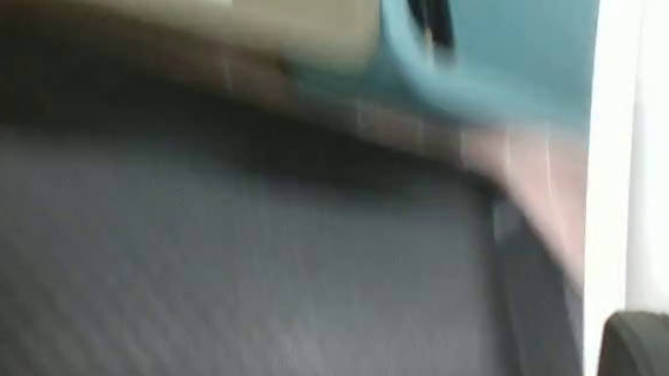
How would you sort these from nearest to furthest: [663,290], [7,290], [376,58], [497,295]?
1. [663,290]
2. [7,290]
3. [376,58]
4. [497,295]

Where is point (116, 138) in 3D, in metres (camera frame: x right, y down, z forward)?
(-0.088, -0.020, 0.427)

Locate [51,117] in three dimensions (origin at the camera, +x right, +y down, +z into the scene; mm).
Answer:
(-108, -27, 402)

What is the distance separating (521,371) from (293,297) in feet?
0.639

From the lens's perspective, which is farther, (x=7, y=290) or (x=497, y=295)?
(x=497, y=295)

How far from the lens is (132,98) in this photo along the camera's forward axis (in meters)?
0.437

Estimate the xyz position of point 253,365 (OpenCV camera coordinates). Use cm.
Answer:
(-3.4, 7.5, 45.7)

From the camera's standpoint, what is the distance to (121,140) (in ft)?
1.403

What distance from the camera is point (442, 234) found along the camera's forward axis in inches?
23.62

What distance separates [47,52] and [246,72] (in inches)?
4.67

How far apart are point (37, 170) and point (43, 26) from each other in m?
0.056

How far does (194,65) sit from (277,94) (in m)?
0.058

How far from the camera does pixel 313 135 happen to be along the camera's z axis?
0.530 meters

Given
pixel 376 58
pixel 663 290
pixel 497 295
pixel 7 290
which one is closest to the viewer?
pixel 663 290

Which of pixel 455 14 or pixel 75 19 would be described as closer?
pixel 75 19

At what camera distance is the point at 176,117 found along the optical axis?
456 mm

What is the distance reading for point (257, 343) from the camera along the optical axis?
1.520 feet

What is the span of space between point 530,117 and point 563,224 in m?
0.199

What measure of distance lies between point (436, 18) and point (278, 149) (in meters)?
0.189

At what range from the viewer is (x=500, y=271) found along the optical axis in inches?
25.10

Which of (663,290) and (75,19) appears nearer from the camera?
(663,290)

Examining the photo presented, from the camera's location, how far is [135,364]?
408 mm

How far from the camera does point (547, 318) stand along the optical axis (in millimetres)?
631
